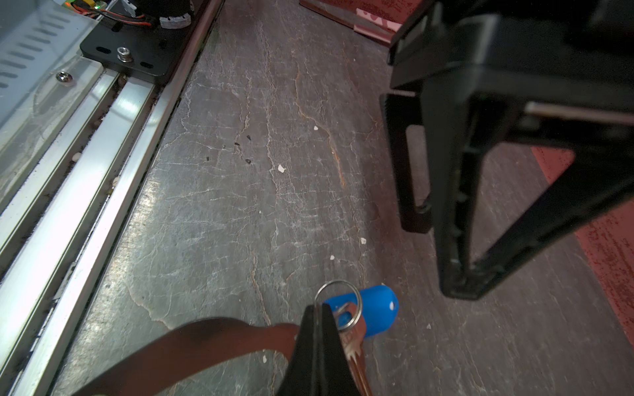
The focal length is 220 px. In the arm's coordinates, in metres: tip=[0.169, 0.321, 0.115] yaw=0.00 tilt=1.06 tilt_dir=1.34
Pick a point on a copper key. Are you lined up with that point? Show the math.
Copper key: at (353, 336)
Going straight down, the gripper lands at: (264, 329)
Offset right in the picture ≈ 0.019 m
Offset up in the picture ≈ -0.005 m
Picture right, in the arm's axes = (cos(yaw), sin(yaw)) = (cos(0.00), sin(0.00)) = (1.000, 0.000)
Picture up, in the arm's axes = (-sin(yaw), cos(yaw)) = (0.000, 1.000)
Move = offset right × picture right + offset up × picture up = 0.019 × (1.000, 0.000) + (-0.005) × (0.000, 1.000) = (0.019, -0.005) m
New position = tip + move = (0.169, 0.321) + (0.019, -0.005) = (0.188, 0.316) m
Length of the move = √(0.019² + (-0.005)²) = 0.01965 m
Lined up (within 0.02 m)? 0.01965 < 0.02, so yes
